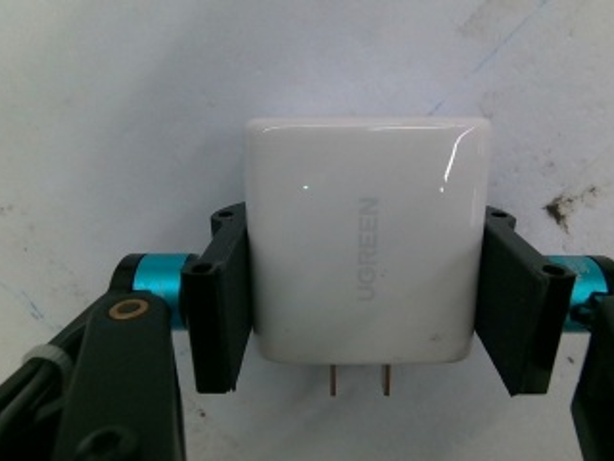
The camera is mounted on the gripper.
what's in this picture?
a black gripper with teal parts is holding a white ugreen charger by its sides, over a scuffed whitish surface.
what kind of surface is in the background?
a scuffed, whitish surface
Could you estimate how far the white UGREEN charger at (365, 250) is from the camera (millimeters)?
72 mm
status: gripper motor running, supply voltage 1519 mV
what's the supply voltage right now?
the supply voltage is 1519 mV.
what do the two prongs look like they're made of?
they look like they're made of metal.
